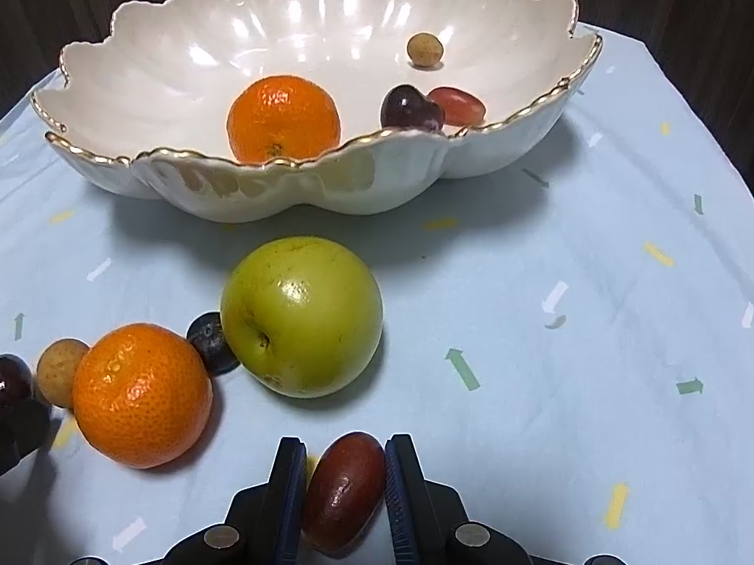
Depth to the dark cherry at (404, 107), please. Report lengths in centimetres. 18.6 cm
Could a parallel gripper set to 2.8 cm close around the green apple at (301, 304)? No
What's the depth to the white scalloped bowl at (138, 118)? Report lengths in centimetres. 22.2 cm
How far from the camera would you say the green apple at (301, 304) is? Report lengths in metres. 0.119 m
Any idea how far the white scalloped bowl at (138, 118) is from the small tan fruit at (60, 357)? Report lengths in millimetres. 158 mm
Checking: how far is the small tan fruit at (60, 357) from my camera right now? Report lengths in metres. 0.136 m
